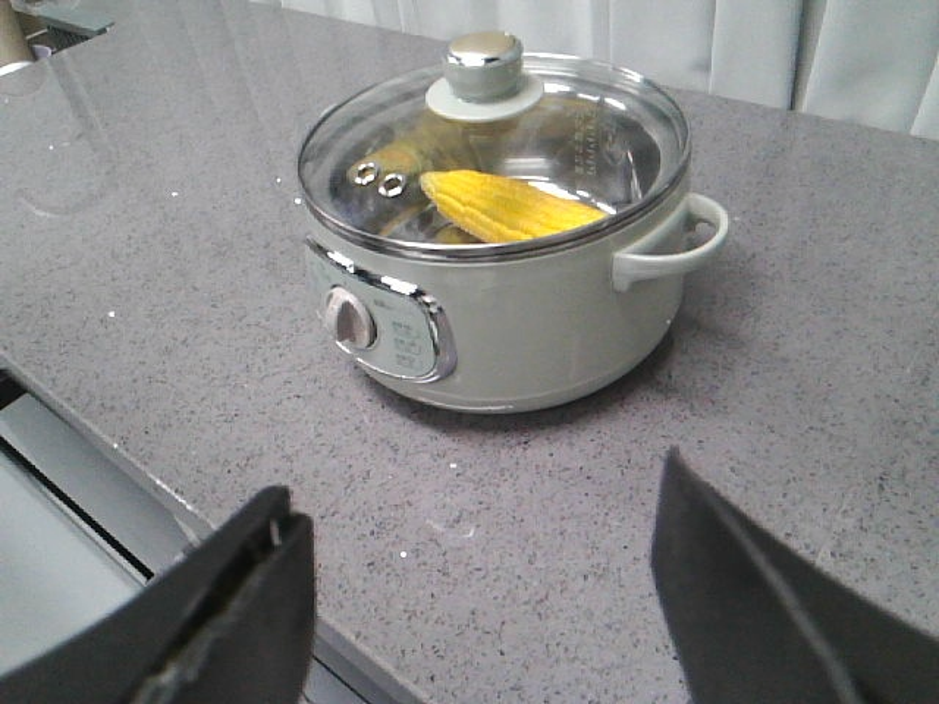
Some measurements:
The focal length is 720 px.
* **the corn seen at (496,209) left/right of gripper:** Right.
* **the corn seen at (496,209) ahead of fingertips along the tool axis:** 38 cm.
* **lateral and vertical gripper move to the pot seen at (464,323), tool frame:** Left: 1 cm, then down: 6 cm.
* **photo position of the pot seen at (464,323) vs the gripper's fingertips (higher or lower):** Higher.
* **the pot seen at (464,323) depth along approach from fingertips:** 26 cm.
